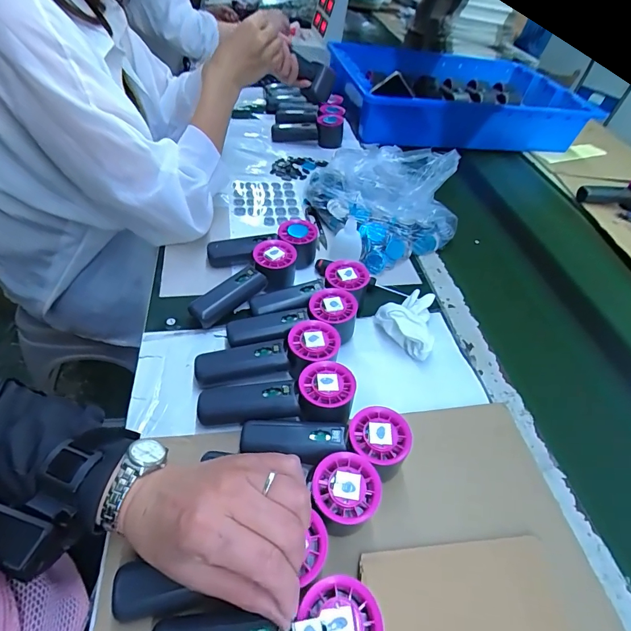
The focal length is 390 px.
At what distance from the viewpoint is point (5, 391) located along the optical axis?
1.022ft

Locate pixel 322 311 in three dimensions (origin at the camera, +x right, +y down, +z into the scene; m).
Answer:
(0.008, -0.004, 0.460)

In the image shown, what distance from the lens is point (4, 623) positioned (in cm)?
27.6

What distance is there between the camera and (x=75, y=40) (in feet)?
1.483

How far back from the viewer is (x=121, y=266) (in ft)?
2.325

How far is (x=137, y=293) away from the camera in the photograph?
0.741 m

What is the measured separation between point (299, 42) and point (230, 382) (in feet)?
4.206

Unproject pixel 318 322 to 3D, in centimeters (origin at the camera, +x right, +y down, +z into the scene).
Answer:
(0.3, 0.8, 44.5)

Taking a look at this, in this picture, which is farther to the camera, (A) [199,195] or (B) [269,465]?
(A) [199,195]

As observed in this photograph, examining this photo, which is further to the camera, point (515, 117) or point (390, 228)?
point (515, 117)

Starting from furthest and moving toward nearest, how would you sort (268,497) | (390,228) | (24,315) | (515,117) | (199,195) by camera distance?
(515,117) → (24,315) → (390,228) → (199,195) → (268,497)

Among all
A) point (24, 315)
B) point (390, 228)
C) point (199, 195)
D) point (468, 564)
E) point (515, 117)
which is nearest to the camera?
point (468, 564)

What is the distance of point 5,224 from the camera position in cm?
58.0

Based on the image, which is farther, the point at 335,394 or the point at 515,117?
the point at 515,117

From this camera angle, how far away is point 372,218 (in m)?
0.622

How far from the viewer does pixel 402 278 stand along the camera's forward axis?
1.945 ft

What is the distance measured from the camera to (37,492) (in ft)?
0.906

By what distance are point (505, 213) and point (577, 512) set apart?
66.8cm

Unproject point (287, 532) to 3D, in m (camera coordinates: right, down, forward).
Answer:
(-0.017, 0.134, 0.239)

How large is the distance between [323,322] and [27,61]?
1.405 ft

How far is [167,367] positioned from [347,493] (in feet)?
0.808

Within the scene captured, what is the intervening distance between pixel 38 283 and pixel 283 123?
0.594 m

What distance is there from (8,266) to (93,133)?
31.8cm
